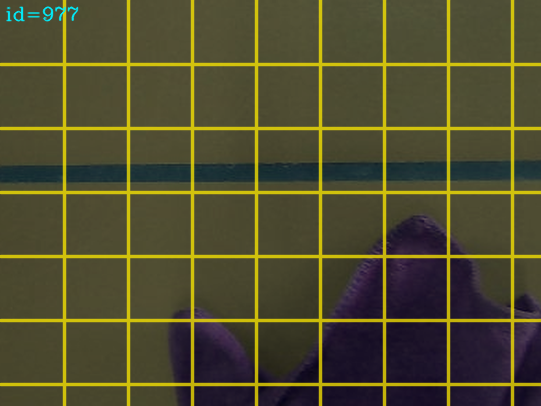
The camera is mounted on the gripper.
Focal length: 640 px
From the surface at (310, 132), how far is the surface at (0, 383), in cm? 22 cm.
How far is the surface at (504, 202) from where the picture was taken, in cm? 32 cm.
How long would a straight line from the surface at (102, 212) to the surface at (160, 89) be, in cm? 8 cm.
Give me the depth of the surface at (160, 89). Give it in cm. 36 cm.
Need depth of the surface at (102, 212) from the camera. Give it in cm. 37 cm.
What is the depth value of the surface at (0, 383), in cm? 37 cm.
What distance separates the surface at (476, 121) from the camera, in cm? 33 cm.
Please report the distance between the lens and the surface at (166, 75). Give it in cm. 36 cm.
